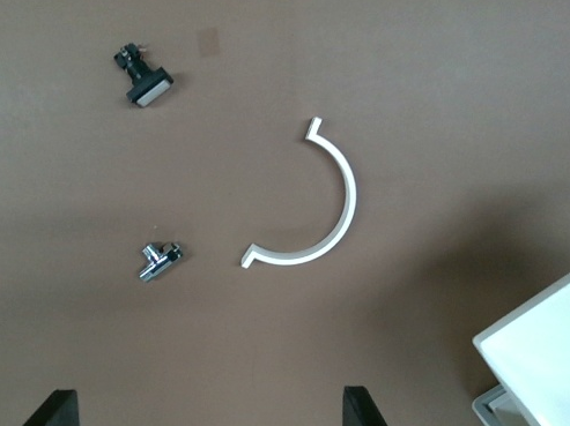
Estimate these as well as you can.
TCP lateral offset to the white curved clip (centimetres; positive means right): +2.5
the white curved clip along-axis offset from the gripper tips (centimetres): 37.8
